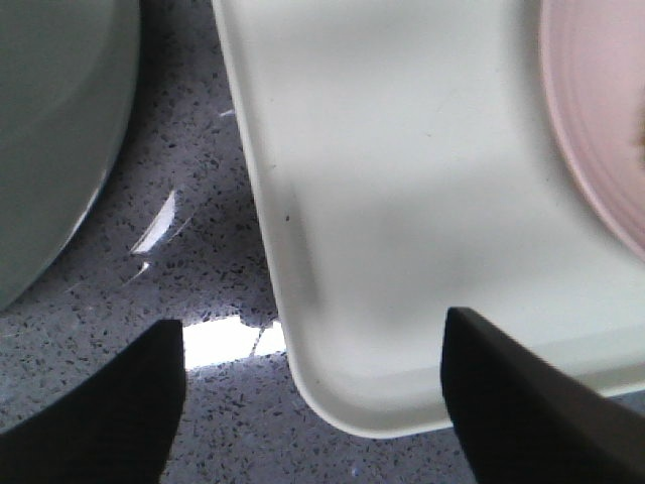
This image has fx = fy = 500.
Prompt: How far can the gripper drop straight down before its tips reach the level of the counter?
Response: The tips are 6.8 centimeters up.

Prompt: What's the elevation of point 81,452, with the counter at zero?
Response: Its height is 12.3 centimeters.

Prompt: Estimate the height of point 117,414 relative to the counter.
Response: Its height is 11.0 centimeters.

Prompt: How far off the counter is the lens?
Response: The camera is at 18.8 centimeters.

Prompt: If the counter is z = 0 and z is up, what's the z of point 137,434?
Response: Its height is 10.2 centimeters.

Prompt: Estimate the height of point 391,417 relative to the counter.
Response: Its height is 0.0 centimeters.

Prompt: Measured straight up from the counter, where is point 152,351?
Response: It's 9.2 centimeters up.

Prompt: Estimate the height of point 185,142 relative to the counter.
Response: Its height is 0.0 centimeters.

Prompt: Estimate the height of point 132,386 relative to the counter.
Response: It's 10.4 centimeters up.

